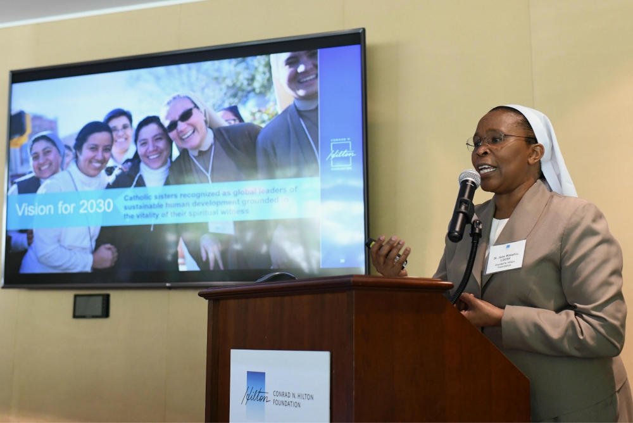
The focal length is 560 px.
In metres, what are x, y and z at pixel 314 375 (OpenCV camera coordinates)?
(0.00, 0.33, 1.12)

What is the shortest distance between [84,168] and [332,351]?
106 inches

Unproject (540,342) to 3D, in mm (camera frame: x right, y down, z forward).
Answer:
(580, 339, 1452)

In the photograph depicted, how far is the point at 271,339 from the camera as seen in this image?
4.04ft

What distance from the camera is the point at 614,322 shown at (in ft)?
4.74

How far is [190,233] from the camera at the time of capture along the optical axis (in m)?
3.13

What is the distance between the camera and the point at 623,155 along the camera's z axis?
8.73ft

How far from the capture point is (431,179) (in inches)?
115

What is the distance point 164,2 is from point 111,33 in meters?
0.40

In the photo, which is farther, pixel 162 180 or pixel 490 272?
pixel 162 180

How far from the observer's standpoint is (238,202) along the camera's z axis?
3.08 metres

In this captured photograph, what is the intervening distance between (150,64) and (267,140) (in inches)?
35.3

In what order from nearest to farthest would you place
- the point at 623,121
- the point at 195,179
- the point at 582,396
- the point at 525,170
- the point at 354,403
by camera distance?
the point at 354,403
the point at 582,396
the point at 525,170
the point at 623,121
the point at 195,179

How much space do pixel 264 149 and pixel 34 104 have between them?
61.7 inches

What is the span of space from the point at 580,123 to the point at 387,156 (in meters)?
0.95

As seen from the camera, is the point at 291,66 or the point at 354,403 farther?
the point at 291,66

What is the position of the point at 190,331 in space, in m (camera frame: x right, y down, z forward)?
(-0.70, 0.66, 3.11)

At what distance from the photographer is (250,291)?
1294 mm

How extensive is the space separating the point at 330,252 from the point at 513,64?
1343 mm

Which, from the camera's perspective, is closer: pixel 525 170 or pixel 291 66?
pixel 525 170

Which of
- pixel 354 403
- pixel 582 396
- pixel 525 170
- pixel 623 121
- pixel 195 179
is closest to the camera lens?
pixel 354 403

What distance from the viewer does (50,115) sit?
346 centimetres

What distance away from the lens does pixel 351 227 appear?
2.87 m
